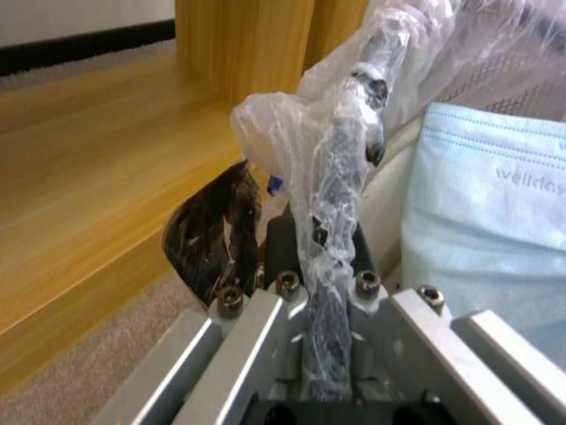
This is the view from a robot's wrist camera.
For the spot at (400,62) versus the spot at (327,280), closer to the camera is the spot at (327,280).
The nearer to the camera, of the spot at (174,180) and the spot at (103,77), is the spot at (174,180).
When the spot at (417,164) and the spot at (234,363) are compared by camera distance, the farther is the spot at (417,164).
